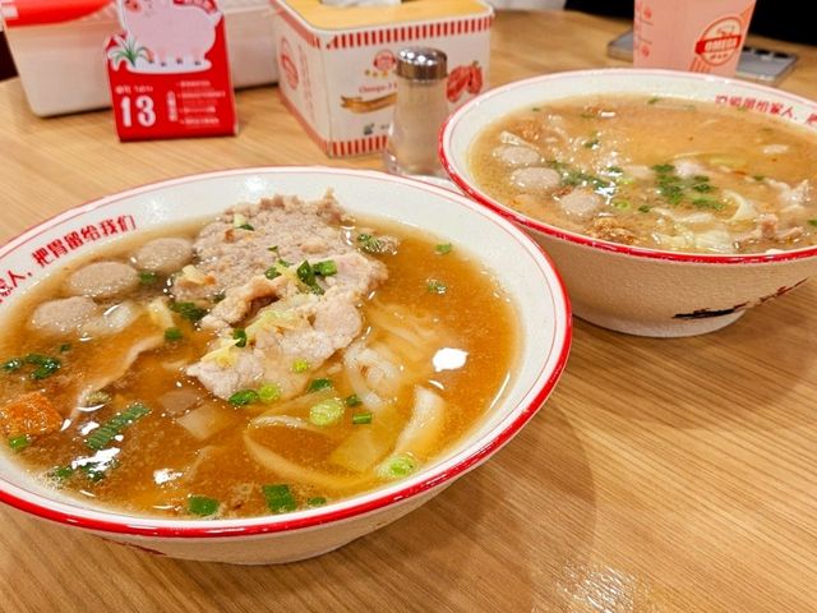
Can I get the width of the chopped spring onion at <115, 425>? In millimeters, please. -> 6
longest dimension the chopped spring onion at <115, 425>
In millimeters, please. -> 27
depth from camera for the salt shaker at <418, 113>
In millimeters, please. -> 614
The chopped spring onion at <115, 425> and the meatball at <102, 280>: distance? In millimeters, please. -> 85
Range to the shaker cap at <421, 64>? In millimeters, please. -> 594
